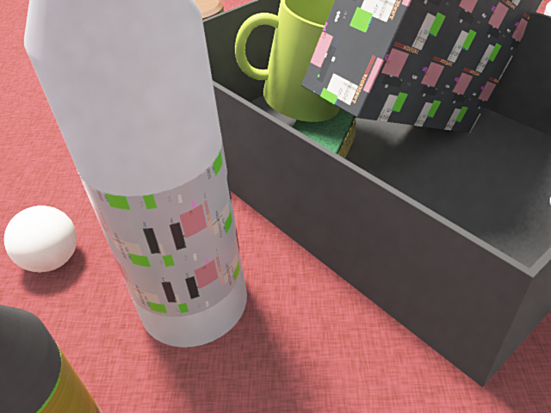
> Estimate how far the ball located at (40, 238) lies from point (219, 12) in the physical scene. [inches] Just the number.
11.9
> Estimate how far point (256, 95) lies from point (443, 327) in the physical scene. [inches] Just the number.
15.0
> Estimate how far point (544, 23) lies from point (327, 132) in the physical scene. [inches] Just the number.
9.1
> Estimate how far point (541, 132) lies from point (412, 373) in the physical scene. [inches] Just the number.
13.1
